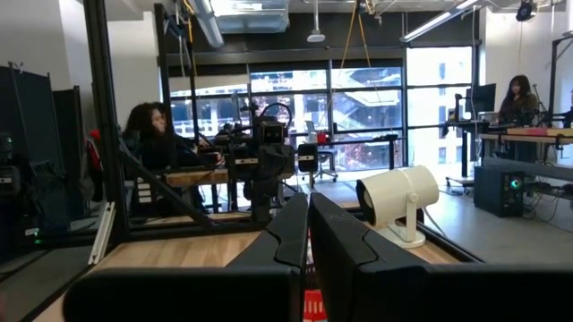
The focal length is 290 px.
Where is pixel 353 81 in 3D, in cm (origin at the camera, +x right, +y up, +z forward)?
(104.4, 117.5, 447.2)

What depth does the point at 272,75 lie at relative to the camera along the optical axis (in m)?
4.41

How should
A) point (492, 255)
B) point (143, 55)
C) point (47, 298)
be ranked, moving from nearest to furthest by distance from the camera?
1. point (47, 298)
2. point (492, 255)
3. point (143, 55)

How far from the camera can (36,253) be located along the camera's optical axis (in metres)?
0.69

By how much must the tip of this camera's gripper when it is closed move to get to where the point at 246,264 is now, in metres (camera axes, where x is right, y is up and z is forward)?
(-0.018, -0.003, -0.050)

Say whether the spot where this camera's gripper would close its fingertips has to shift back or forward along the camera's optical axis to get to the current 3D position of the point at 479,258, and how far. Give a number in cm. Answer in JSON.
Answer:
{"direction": "forward", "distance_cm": 41.2}

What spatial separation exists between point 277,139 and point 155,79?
3385mm

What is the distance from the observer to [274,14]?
12.479 ft

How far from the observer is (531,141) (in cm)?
280.8

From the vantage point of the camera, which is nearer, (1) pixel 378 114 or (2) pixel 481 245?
(2) pixel 481 245

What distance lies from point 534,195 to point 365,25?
10.201 feet

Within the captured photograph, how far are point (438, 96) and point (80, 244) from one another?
4.96 meters

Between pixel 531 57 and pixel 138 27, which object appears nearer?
pixel 138 27

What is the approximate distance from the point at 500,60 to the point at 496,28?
50.0 cm

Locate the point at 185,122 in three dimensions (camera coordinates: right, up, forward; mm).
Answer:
(-1284, 460, 3778)

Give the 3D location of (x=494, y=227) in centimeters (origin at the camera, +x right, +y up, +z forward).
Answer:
(189.1, -62.5, 260.8)

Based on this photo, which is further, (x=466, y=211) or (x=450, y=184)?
(x=450, y=184)

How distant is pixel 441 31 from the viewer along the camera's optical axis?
4.52 metres

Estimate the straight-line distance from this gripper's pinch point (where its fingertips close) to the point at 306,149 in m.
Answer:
0.54

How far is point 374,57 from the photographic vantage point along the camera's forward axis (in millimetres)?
4449

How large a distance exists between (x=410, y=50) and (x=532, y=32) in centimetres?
185.3

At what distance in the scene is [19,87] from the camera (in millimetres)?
2617

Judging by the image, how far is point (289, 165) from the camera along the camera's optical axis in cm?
60.0

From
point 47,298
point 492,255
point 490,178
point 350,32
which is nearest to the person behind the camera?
point 47,298

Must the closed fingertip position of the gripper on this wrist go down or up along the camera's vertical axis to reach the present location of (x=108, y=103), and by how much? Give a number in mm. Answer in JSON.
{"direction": "up", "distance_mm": 151}

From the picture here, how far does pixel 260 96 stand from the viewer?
4417 mm

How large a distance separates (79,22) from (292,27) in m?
2.71
